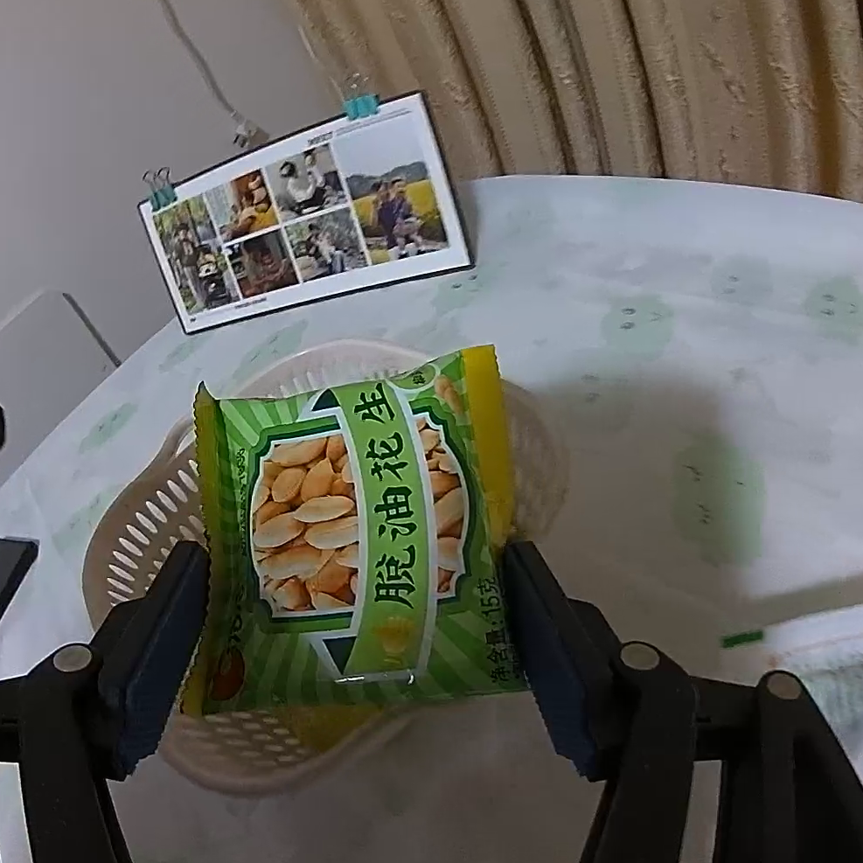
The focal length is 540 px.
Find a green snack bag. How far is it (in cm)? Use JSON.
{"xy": [358, 510], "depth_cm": 11.5}
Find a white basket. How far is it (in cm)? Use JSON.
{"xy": [241, 755], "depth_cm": 13.3}
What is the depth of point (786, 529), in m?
0.160
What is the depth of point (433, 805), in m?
0.148
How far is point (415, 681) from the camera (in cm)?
9.4
